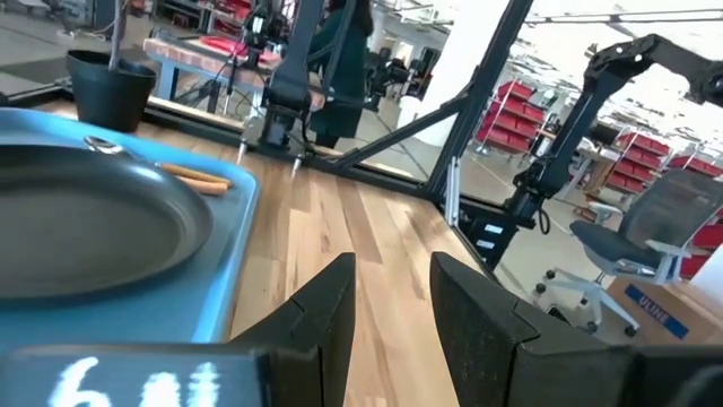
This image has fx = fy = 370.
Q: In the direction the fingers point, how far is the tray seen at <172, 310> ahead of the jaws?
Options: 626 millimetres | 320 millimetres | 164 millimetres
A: 164 millimetres
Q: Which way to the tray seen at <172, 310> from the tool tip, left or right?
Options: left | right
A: left
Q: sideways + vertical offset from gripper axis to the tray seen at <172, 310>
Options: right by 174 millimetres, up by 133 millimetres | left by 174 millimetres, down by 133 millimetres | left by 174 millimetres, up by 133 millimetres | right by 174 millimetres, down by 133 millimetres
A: left by 174 millimetres, down by 133 millimetres
